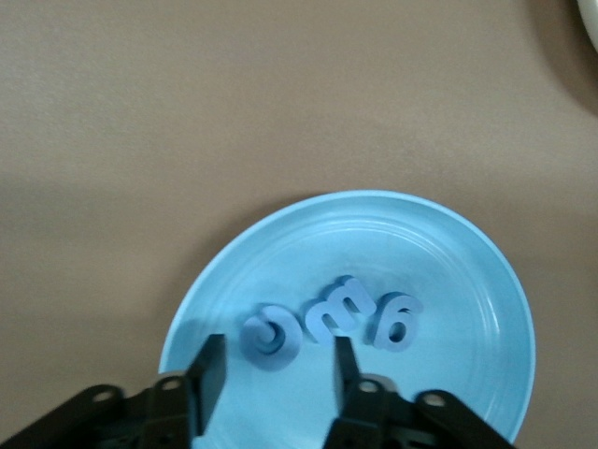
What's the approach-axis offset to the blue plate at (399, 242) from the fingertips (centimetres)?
3.4 centimeters

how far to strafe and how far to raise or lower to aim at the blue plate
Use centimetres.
Right: 6.2 centimeters and up: 5.2 centimeters

